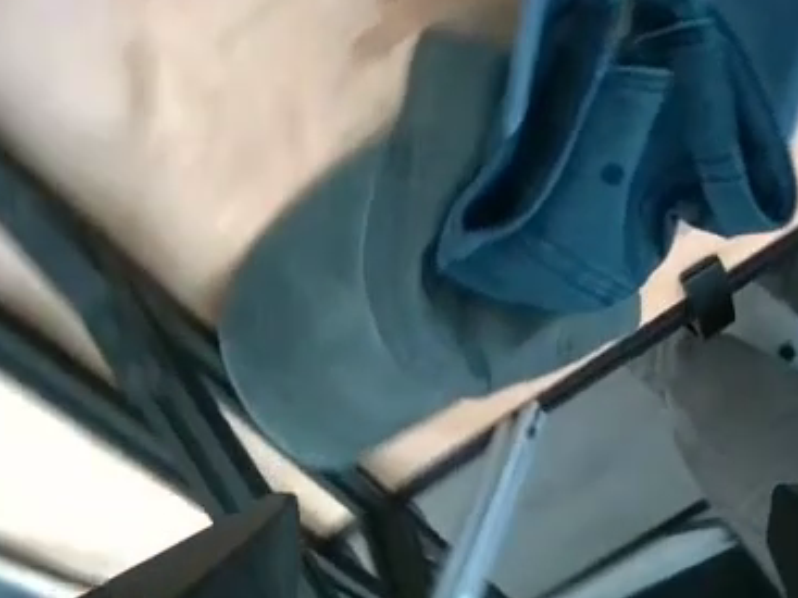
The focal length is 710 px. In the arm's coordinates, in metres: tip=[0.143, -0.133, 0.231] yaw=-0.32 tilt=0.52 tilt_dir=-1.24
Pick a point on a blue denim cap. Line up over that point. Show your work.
Blue denim cap: at (662, 77)
Going straight down, the gripper lands at: (287, 43)
Gap right in the picture ≈ 0.144 m
Gap up in the picture ≈ -0.015 m
Picture right, in the arm's axes = (cos(yaw), sin(yaw)) = (cos(-0.32), sin(-0.32)) = (0.949, -0.315)
Picture up, in the arm's axes = (-sin(yaw), cos(yaw)) = (0.315, 0.949)
Move = gap right × picture right + gap up × picture up = 0.144 × (0.949, -0.315) + (-0.015) × (0.315, 0.949) = (0.132, -0.060) m
Target = tip + move = (0.143, -0.133) + (0.132, -0.060) = (0.275, -0.193) m
Length of the move = √(0.132² + (-0.060)²) = 0.145 m
Lined up to begin with (within 0.02 m)? 0.145 ≥ 0.02, so no
